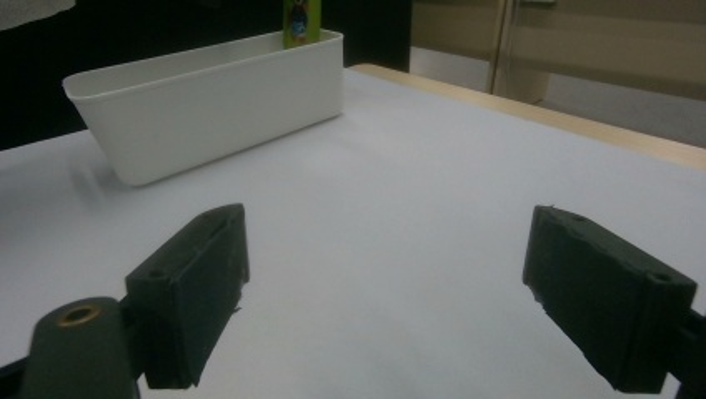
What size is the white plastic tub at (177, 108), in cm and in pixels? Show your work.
True size ~ 25.6 cm
Opposite edges: (92, 132), (341, 80)
Apparent size = sqrt((341 - 92)**2 + (132 - 80)**2) = 254 px
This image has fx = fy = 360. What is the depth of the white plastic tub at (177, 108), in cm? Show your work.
Distance from the camera = focal length * true size / apparent size = 360 * 25.6 / 254 = 36.3 cm
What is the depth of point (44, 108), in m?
0.594
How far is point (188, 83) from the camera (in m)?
0.330
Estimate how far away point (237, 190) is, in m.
0.339
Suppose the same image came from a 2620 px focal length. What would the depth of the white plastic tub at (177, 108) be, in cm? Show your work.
Distance from the camera = focal length * true size / apparent size = 2620 * 25.6 / 254 = 264.1 cm
